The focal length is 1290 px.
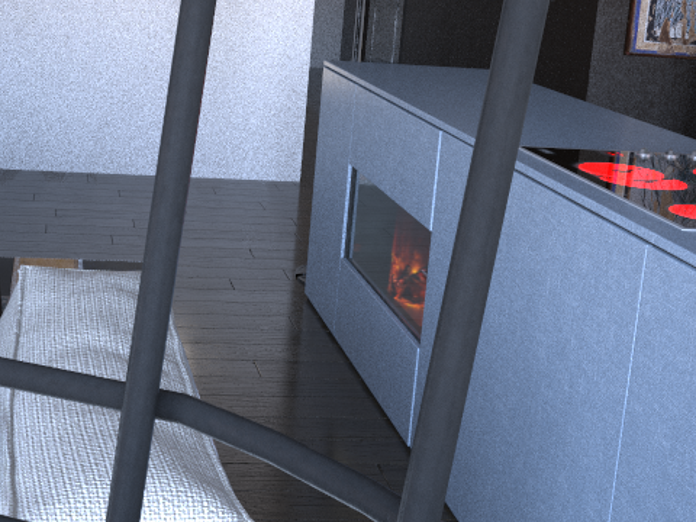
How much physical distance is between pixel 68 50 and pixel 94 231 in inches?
55.0

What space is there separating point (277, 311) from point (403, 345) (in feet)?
3.60

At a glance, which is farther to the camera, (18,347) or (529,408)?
(529,408)

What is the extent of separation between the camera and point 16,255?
15.5ft

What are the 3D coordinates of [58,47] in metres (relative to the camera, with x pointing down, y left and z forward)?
(-1.05, 1.42, 6.20)

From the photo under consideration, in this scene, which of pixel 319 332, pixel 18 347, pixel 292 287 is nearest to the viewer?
pixel 18 347

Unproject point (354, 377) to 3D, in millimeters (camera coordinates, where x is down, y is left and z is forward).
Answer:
(339, -17, 3786)

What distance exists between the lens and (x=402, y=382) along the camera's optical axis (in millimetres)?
3340

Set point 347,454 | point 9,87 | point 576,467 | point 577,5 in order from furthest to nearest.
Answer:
1. point 577,5
2. point 9,87
3. point 347,454
4. point 576,467

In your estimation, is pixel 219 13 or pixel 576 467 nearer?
pixel 576 467

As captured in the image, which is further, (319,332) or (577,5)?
(577,5)

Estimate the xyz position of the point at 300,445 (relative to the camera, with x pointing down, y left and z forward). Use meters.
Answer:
(0.06, 0.02, 0.42)

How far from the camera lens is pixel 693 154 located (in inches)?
110

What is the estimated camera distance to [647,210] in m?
2.18

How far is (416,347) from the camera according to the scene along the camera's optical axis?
323 centimetres

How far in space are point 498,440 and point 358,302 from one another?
1.20 meters

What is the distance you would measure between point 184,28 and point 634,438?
1765 millimetres

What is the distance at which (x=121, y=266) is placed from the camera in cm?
470

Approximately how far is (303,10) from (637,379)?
15.2 feet

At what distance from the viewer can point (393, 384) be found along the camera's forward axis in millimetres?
3419

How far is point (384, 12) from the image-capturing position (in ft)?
14.9

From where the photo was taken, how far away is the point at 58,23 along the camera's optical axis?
6.17m

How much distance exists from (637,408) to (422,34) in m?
7.99
